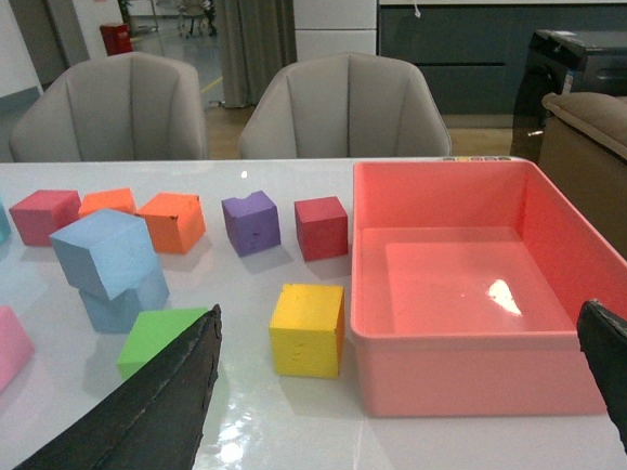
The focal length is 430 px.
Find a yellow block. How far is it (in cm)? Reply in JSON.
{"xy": [309, 328], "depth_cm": 37.3}
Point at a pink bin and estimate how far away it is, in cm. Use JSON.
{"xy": [509, 361], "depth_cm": 32.1}
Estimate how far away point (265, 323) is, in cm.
47.4
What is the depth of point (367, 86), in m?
1.04
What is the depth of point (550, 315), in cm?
46.9
